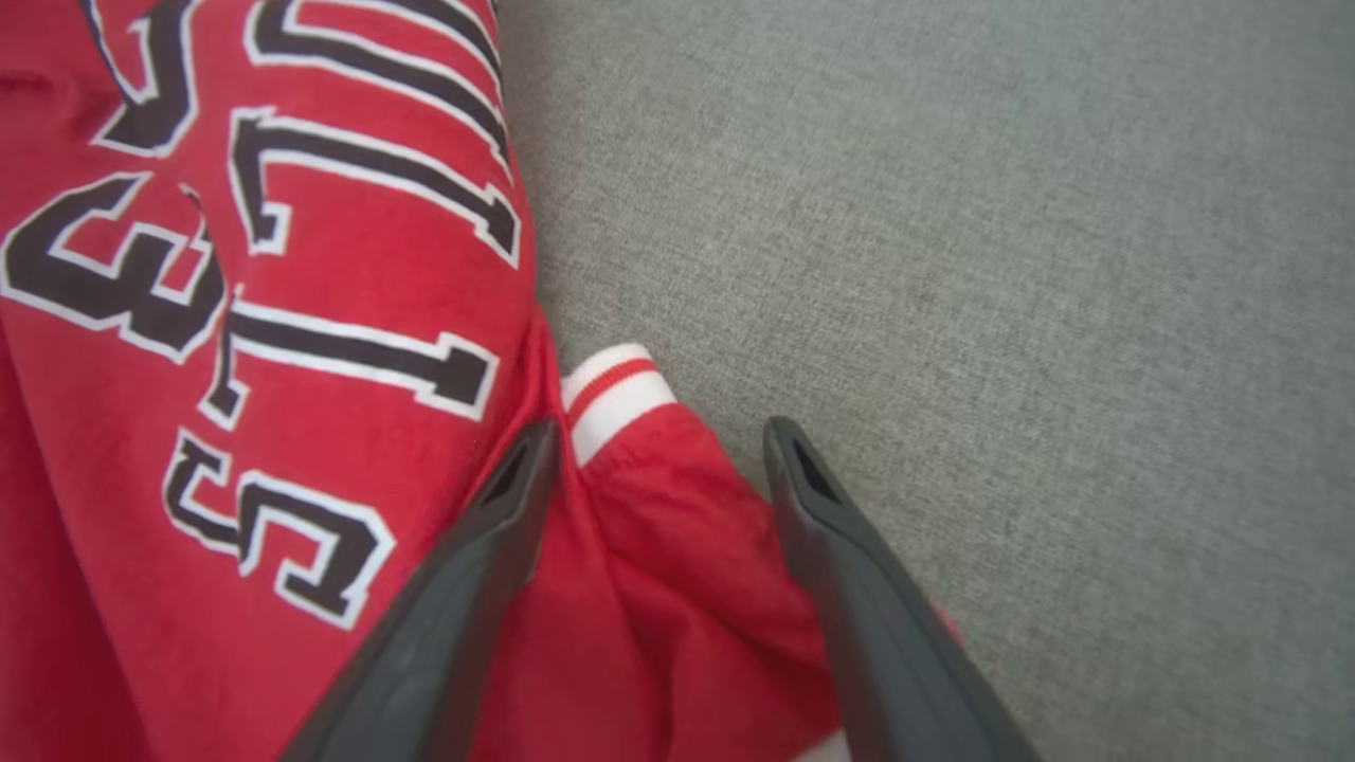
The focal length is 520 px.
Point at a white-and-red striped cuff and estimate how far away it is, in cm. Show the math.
Location: (614, 387)
Opposite edges: (567, 424), (654, 364)
Span in pixels = √((654 - 567)² + (424 - 364)²) = 106 px
Actual span ≈ 1.9 cm
Distance = focal length × actual span / span in pixels = 520 × 1.9 / 106 = 9.3 cm
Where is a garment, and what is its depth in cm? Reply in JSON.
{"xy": [279, 374], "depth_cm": 7.8}
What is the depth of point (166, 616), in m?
0.088
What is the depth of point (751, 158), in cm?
12.2
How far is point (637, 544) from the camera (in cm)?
9.1
